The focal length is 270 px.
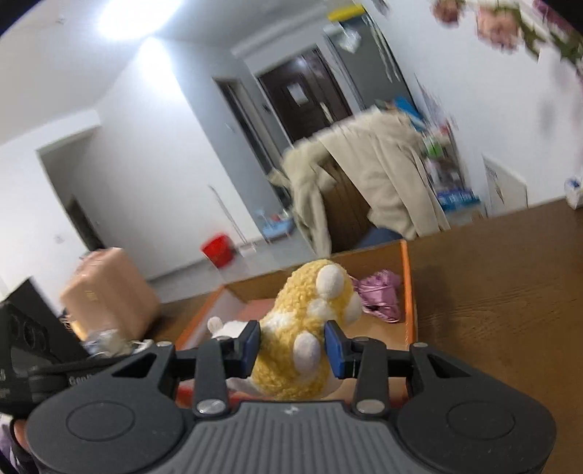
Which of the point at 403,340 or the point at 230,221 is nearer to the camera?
the point at 403,340

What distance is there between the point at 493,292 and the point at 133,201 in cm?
379.1

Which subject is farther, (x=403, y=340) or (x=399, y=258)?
(x=399, y=258)

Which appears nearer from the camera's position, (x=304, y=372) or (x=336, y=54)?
(x=304, y=372)

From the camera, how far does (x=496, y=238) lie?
1.107ft

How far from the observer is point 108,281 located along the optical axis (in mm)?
543

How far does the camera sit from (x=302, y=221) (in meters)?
1.015

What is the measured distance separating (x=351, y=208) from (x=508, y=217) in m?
0.636

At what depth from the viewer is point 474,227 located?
1.271 ft

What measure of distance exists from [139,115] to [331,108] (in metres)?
2.921

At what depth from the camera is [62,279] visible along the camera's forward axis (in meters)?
1.947

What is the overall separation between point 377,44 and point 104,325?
292.4 centimetres

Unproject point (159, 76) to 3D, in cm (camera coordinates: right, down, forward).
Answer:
(-140.6, -195.3, 207.4)

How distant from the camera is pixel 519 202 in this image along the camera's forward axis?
72.4 centimetres

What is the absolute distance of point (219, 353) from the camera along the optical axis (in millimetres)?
85

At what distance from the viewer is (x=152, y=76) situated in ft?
6.818

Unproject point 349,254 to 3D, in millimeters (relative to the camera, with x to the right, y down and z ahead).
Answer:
(79, -13, 380)
